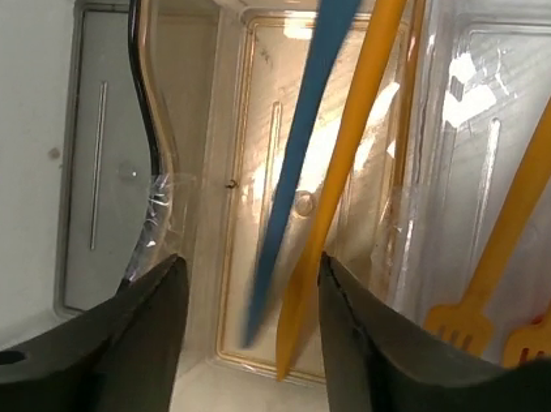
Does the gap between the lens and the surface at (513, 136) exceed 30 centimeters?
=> Nope
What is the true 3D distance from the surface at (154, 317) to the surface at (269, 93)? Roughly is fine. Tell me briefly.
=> Close to 12 centimeters.
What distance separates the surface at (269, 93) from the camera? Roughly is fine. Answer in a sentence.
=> I'd estimate 21 centimeters.
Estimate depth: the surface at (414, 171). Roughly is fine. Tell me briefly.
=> Looks like 15 centimeters.
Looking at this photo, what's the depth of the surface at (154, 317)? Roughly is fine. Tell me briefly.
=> Roughly 11 centimeters from the viewpoint.
